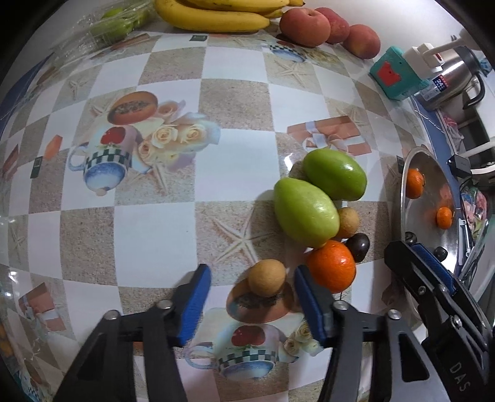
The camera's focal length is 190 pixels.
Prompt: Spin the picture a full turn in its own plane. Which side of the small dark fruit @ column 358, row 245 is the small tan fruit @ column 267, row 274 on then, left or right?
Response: left

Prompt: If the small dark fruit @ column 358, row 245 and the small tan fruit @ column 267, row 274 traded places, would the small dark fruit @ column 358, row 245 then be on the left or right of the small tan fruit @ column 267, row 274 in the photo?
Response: left

